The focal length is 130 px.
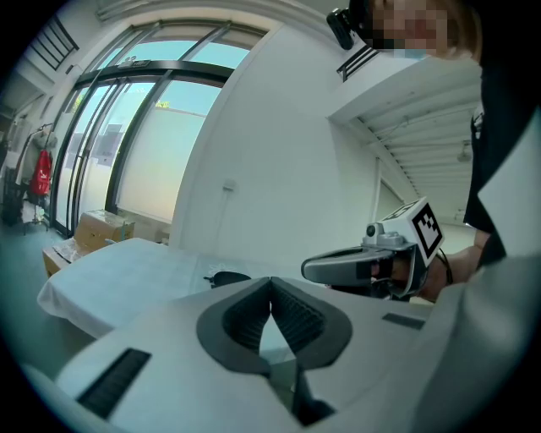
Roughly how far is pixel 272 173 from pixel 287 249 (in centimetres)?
73.2

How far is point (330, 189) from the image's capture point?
1.318m

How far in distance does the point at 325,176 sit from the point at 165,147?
1814 mm

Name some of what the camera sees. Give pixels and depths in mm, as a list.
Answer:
- case (226, 276): 504 mm

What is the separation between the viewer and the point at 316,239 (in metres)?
1.304

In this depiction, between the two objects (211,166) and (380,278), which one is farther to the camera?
(211,166)

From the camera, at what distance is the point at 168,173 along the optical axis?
113.5cm

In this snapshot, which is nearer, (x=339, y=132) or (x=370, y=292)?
(x=370, y=292)

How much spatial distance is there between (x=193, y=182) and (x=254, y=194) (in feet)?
1.676

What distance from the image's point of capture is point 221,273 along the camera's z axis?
0.508 metres

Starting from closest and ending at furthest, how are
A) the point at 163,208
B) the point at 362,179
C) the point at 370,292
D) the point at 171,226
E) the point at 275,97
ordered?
the point at 370,292 → the point at 171,226 → the point at 275,97 → the point at 163,208 → the point at 362,179

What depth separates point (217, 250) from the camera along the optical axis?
1015 mm

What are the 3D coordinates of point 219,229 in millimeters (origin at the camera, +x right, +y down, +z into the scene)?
(-421, 115, 1011)

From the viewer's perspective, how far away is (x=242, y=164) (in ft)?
3.362

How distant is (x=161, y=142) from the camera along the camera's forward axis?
41.78 inches

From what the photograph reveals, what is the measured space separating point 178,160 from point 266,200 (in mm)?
1074

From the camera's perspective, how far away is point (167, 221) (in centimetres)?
119.3

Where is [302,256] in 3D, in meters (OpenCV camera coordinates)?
(0.331, 0.426, 1.267)
